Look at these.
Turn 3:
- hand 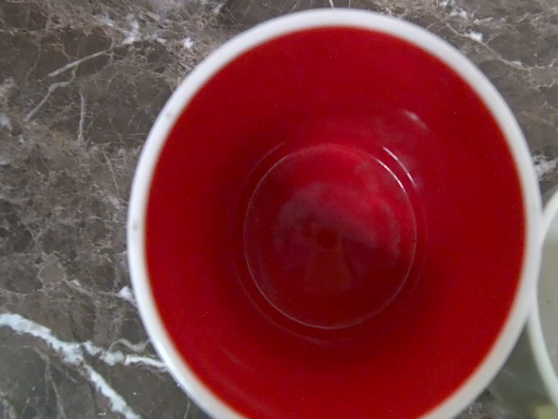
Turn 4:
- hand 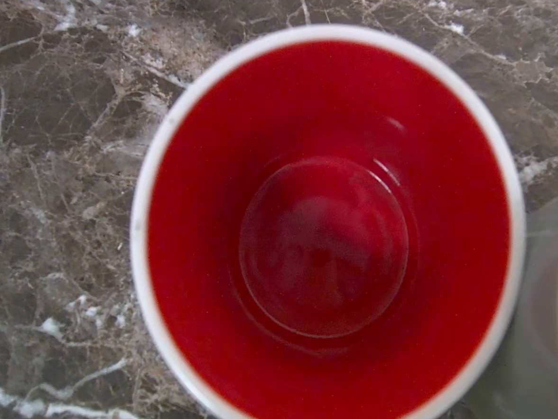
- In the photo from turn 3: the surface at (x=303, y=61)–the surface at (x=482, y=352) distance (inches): 2.8
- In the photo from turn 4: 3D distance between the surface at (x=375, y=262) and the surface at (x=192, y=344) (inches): 2.7
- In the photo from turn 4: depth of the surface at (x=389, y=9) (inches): 7.8
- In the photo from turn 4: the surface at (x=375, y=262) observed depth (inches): 4.4
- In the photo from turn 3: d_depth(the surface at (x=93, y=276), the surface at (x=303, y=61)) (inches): 5.2
